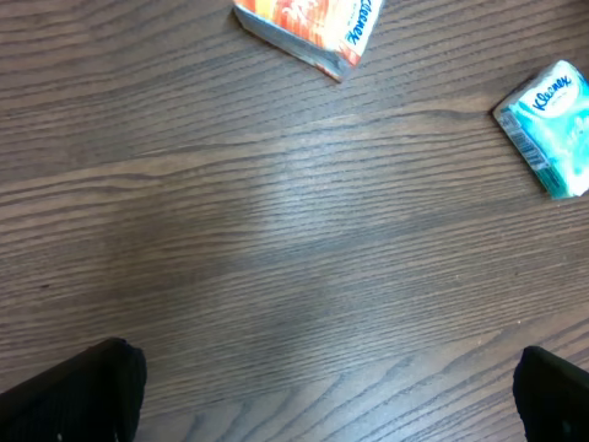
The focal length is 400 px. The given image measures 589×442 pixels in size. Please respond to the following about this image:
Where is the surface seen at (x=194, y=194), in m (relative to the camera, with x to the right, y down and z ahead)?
(-0.059, -0.016, 0.245)

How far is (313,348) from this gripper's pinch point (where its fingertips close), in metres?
0.17

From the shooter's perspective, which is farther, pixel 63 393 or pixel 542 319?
pixel 542 319

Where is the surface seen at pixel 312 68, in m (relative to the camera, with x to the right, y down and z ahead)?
(0.011, -0.095, 0.247)

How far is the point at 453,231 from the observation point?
0.26 metres

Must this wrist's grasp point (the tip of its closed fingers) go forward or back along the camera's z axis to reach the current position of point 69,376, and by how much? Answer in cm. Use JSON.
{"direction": "back", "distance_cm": 1.8}

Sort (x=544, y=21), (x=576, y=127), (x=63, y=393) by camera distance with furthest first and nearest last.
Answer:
(x=544, y=21) > (x=576, y=127) > (x=63, y=393)

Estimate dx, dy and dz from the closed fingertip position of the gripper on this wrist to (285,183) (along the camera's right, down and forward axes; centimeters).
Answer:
(-1.2, -5.7, 15.4)

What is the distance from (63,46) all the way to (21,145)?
2.40 inches

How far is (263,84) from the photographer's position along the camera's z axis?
0.803 feet

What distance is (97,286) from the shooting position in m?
0.24

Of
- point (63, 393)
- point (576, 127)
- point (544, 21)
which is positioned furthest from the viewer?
point (544, 21)

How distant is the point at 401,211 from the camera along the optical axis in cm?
25.6

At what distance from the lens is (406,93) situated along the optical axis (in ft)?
0.83

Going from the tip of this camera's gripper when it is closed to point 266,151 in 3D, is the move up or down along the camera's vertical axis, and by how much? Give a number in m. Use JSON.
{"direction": "up", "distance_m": 0.077}

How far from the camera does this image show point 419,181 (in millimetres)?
256

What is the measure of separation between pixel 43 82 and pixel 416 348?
279 mm

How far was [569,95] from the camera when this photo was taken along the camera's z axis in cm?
23.2

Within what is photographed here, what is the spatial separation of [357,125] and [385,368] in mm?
161

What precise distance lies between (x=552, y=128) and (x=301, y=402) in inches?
9.24

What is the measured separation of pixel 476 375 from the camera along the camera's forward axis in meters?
0.27

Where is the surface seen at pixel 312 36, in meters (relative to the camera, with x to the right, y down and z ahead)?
(0.010, -0.101, 0.217)

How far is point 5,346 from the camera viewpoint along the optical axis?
0.795 ft

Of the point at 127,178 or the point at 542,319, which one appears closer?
the point at 127,178

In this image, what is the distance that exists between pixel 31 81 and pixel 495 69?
0.28 meters

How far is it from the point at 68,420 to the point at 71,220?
19.0cm
